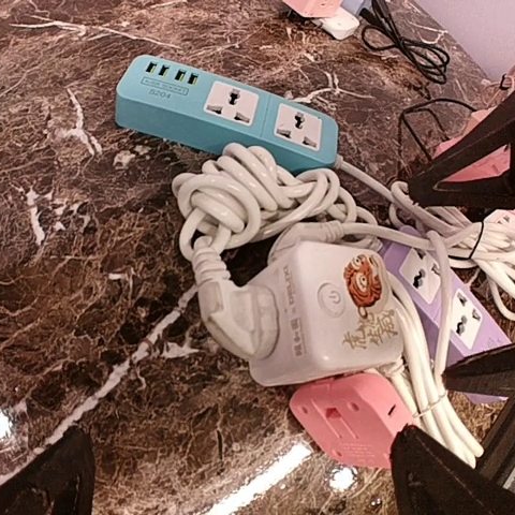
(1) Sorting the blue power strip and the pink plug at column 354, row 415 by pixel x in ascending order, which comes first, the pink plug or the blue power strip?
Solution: The blue power strip
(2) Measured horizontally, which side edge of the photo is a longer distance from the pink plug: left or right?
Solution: Left
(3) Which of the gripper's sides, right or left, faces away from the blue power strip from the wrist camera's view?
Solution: Right
